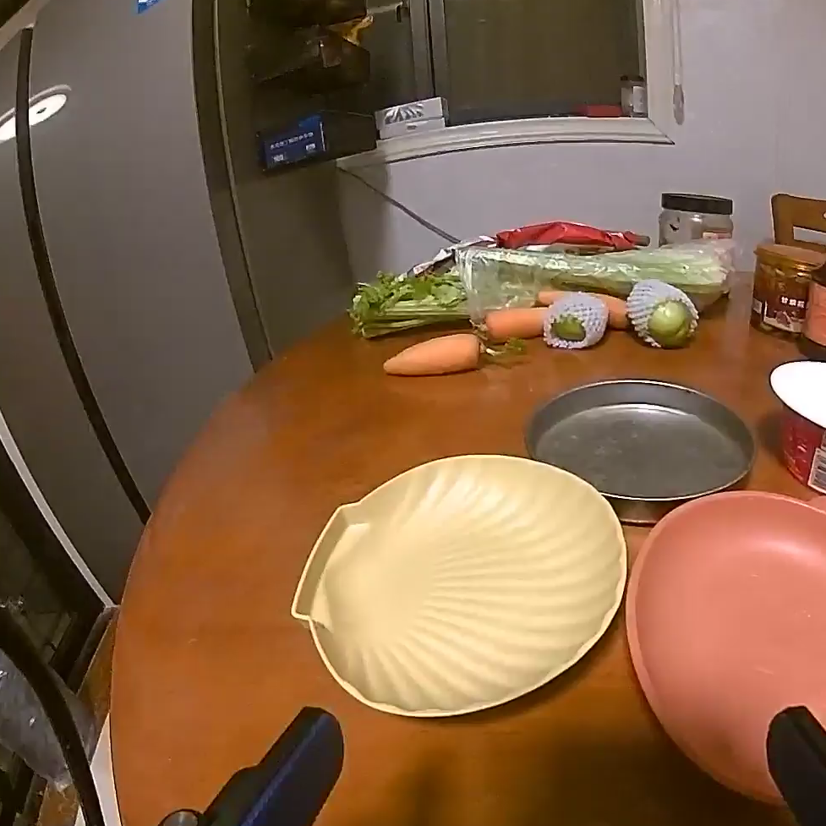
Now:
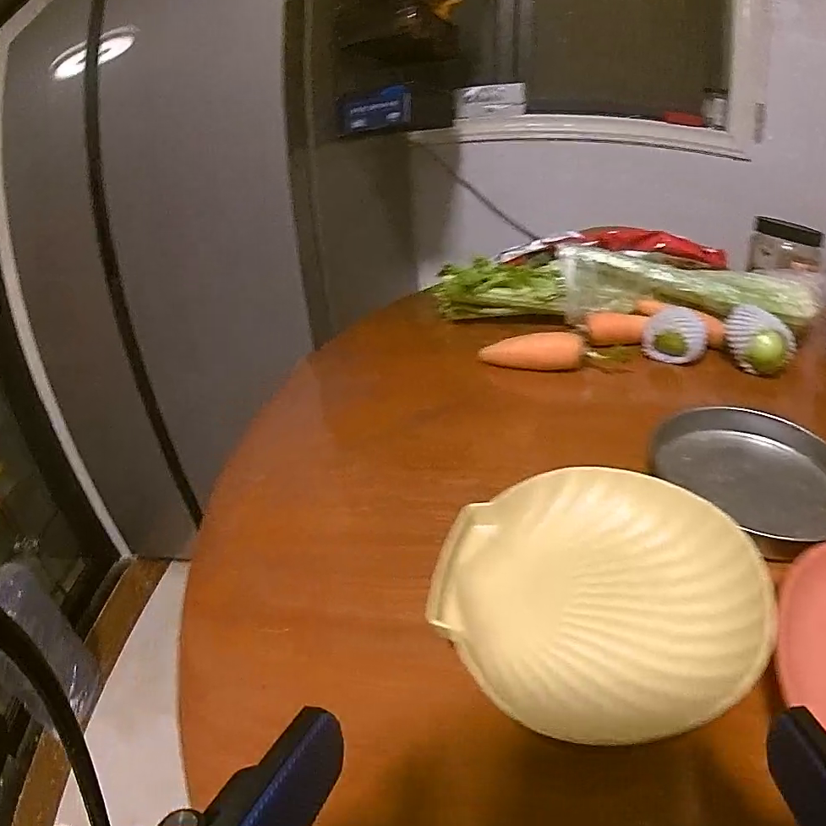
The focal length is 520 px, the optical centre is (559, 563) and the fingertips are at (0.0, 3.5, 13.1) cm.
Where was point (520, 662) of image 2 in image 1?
[381, 647]
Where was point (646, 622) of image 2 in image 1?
[505, 599]
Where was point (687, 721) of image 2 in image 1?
[522, 688]
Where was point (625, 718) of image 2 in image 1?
[469, 691]
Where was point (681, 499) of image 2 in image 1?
[548, 475]
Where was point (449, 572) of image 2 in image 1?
[321, 571]
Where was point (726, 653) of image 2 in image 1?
[582, 621]
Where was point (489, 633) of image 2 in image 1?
[354, 623]
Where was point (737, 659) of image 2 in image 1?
[591, 626]
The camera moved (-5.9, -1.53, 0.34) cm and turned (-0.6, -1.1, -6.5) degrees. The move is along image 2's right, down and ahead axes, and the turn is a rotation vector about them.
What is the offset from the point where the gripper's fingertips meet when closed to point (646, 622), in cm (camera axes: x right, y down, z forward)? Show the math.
In image 1: (505, 599)
Lens distortion: small
Corrected for the turn = (505, 599) rotated by (0.6, 1.1, 6.5) degrees = (512, 588)
Disparity in x = 512 - 646 = -134 px
Pixels from centre = 512 - 559 = -47 px
Depth = (focal length × move right - pixels from centre × move ahead) / disparity = (520 × (-5.9) - (-47) × 0.34) / (-134) = (-3068 - (-15.98)) / (-134) = -3052.02 / (-134) = 22.8 cm
Right of the camera = (x - centre x) × depth / focal length = (646 - 559) × 22.8 / 520 = 3.8 cm
Down from the camera = (y - centre y) × depth / focal length = (622 - 563) × 22.8 / 520 = 2.6 cm
Offset = (right, down, depth) - fingertips = (3.8, 2.6, 22.8) - (0.0, 3.5, 13.1) = (3.8, -0.9, 9.7) cm
Between the fingers? no
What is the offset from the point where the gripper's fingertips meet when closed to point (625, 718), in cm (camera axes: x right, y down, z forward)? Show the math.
In image 1: (469, 691)
Lens distortion: small
Corrected for the turn = (469, 691) rotated by (0.6, 1.1, 6.5) degrees = (466, 674)
Disparity in x = 466 - 625 = -159 px
Pixels from centre = 466 - 559 = -93 px
Depth = (focal length × move right - pixels from centre × move ahead) / disparity = (520 × (-5.9) - (-93) × 0.34) / (-159) = (-3068 - (-31.62)) / (-159) = -3036.38 / (-159) = 19.1 cm
Right of the camera ≈ 2.5 cm
Down from the camera ≈ 5.9 cm
Offset = (right, down, depth) - fingertips = (2.5, 5.9, 19.1) - (0.0, 3.5, 13.1) = (2.5, 2.4, 6.0) cm
Between the fingers? no
